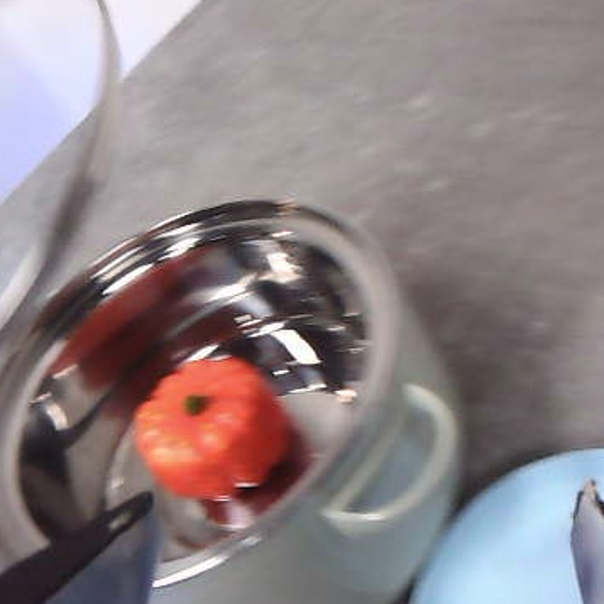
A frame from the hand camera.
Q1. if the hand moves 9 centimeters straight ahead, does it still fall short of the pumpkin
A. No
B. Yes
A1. B

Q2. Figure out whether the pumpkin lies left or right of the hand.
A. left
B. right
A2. A

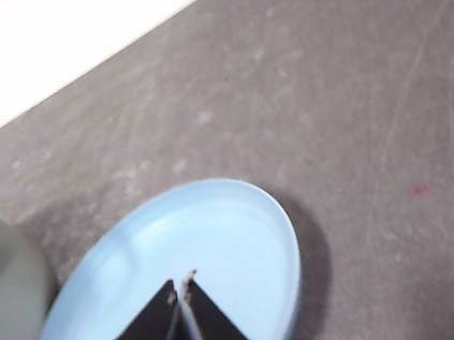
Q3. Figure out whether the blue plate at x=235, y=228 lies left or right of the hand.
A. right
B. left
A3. A

